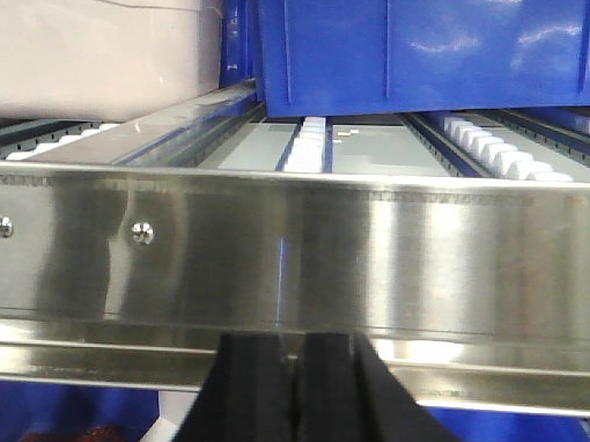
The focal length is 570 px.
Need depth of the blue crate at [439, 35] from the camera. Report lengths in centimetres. 56.3 cm
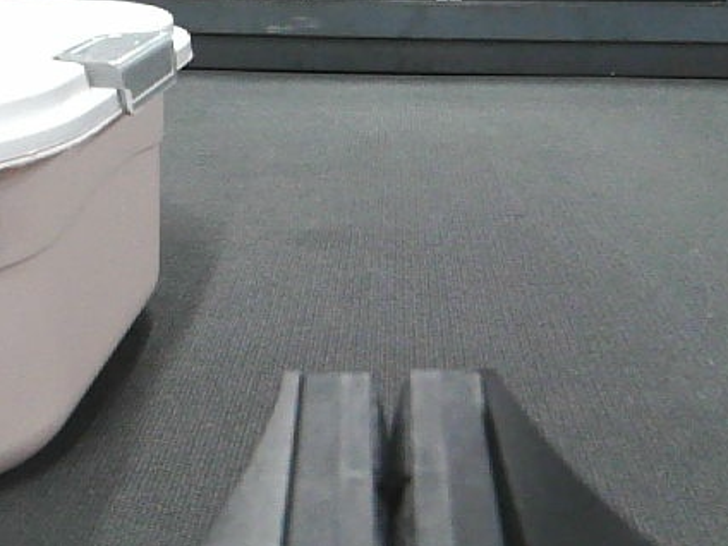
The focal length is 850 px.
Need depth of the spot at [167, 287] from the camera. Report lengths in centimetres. 47.6 cm
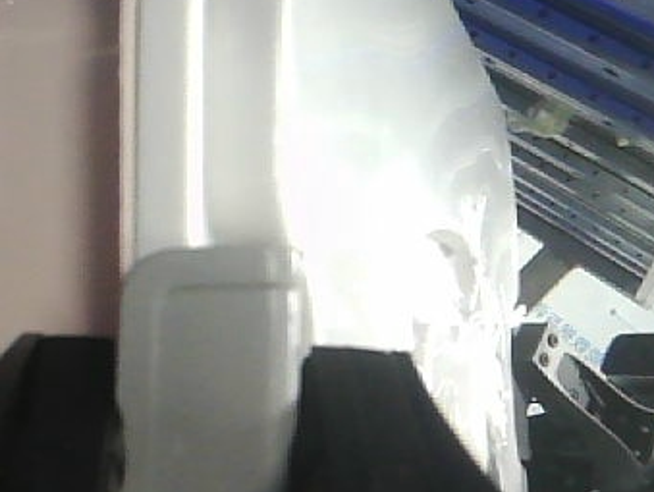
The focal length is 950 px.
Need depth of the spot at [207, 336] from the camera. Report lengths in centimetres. 10.0 cm
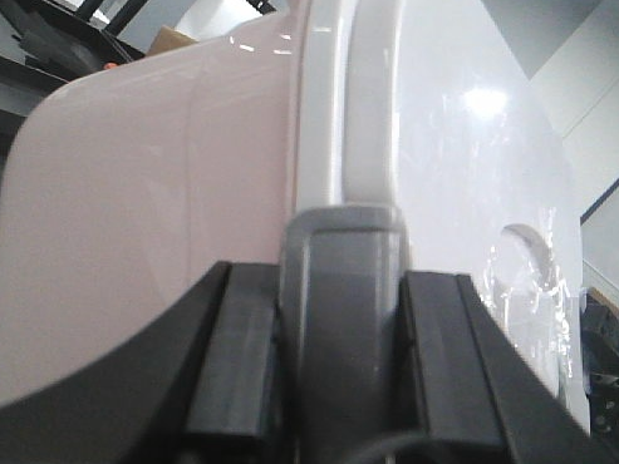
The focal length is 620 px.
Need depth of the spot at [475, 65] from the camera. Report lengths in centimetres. 18.3 cm
